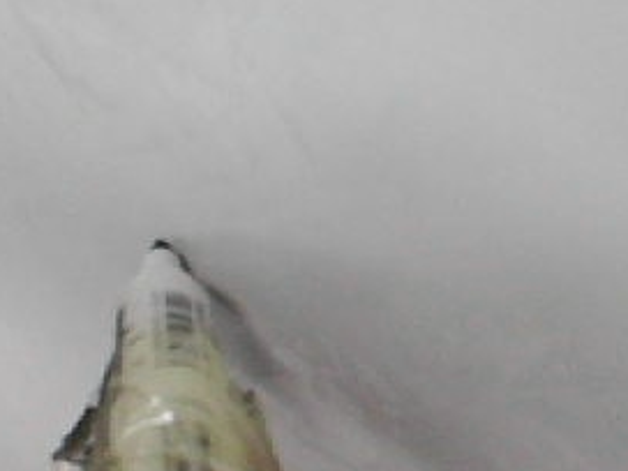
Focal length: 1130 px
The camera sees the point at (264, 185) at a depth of 17 centimetres.
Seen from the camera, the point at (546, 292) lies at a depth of 15 centimetres.
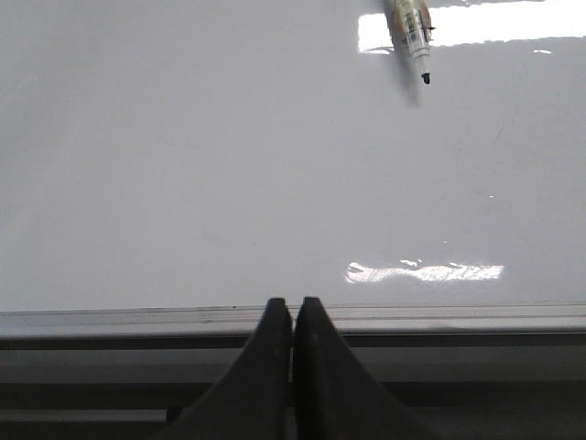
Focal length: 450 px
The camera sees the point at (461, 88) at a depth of 36 centimetres.
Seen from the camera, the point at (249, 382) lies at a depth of 8 centimetres.
